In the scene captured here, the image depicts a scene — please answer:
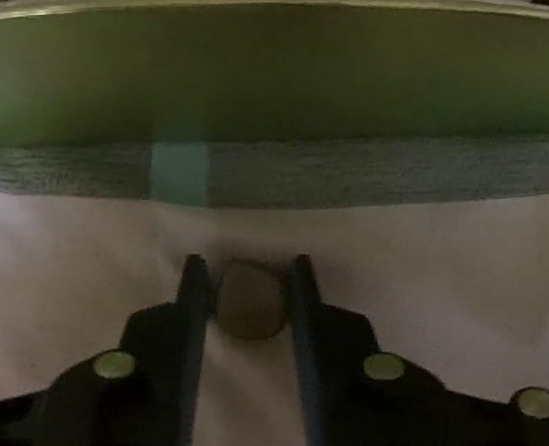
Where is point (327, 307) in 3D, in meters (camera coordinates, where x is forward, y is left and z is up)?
(0.100, -0.010, -0.017)

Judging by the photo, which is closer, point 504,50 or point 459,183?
point 504,50

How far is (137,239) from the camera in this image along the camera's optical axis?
131 mm

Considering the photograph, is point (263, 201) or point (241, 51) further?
point (263, 201)

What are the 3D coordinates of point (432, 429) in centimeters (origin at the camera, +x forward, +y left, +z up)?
(6.8, -2.3, -3.1)

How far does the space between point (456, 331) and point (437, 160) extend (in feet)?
0.165

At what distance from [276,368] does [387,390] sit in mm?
59

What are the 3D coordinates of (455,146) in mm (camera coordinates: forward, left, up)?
(146, -55, 22)

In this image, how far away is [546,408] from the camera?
0.228ft

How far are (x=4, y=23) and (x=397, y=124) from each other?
99mm

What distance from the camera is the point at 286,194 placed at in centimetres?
13.8

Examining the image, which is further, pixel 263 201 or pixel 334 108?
pixel 263 201

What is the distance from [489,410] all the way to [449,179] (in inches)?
3.26

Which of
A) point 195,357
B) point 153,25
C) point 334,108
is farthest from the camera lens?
point 334,108

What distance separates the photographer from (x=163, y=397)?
0.253 ft

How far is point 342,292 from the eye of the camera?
13.6 cm

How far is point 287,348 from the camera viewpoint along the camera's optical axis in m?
0.133

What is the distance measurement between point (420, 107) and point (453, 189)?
1.42 inches

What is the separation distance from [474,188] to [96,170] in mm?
109

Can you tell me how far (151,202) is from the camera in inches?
5.24

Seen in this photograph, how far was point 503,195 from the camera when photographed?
0.146 metres

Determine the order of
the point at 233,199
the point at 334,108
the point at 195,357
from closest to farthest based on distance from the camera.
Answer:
the point at 195,357
the point at 334,108
the point at 233,199

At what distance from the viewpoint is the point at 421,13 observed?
0.071 metres
